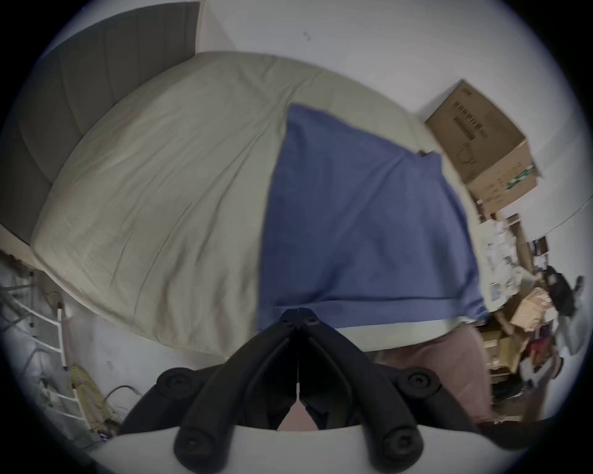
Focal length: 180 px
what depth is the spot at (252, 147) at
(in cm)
24.3 cm
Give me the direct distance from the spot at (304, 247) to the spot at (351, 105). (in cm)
48.3 cm
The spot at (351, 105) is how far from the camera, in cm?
41.3 cm
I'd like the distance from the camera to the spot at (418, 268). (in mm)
264 mm
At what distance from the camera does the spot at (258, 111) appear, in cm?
27.9 cm
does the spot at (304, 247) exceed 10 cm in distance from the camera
yes
